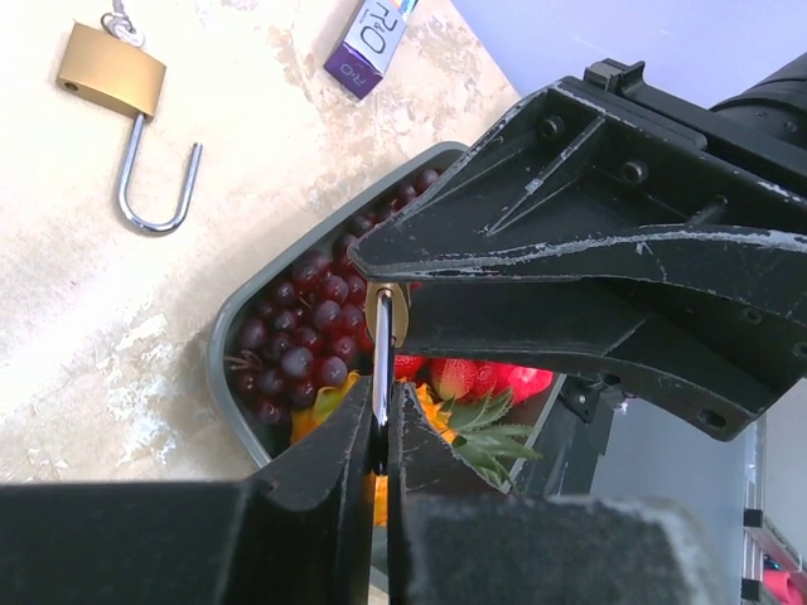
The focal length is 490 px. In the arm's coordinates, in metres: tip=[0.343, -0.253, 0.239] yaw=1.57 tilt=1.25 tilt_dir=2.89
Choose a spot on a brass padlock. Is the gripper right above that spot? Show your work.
Brass padlock: at (107, 72)
Where the gripper would land: (192, 433)
Error right in the picture ≈ -0.089 m
Error up in the picture ≈ 0.227 m
Picture right, in the arm's axes = (cos(yaw), sin(yaw)) = (cos(1.57), sin(1.57)) = (0.001, 1.000)
Picture up, in the arm's axes = (-sin(yaw), cos(yaw)) = (-1.000, 0.001)
Move = error right · picture right + error up · picture up = -0.089 · (0.001, 1.000) + 0.227 · (-1.000, 0.001) = (-0.227, -0.089) m
New position = tip + move = (0.343, -0.253) + (-0.227, -0.089) = (0.116, -0.342) m
Length of the move = √((-0.227)² + (-0.089)²) = 0.244 m
Lined up (within 0.02 m)? 0.244 ≥ 0.02, so no
